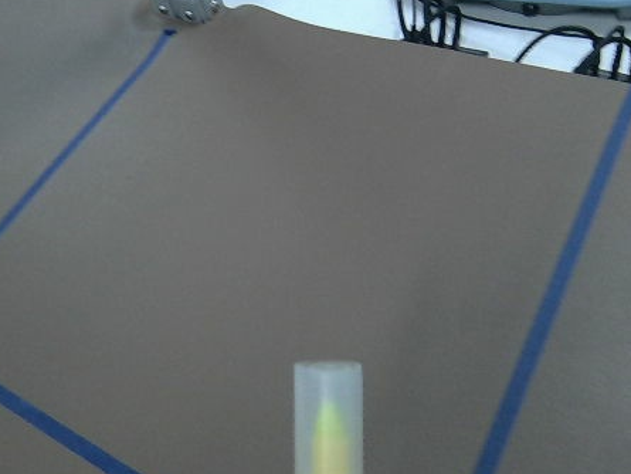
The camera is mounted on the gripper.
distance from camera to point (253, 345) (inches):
15.9
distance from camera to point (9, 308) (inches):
17.7
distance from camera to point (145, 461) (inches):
14.6
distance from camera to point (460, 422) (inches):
14.1
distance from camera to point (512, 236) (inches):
16.5
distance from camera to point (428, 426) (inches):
14.2
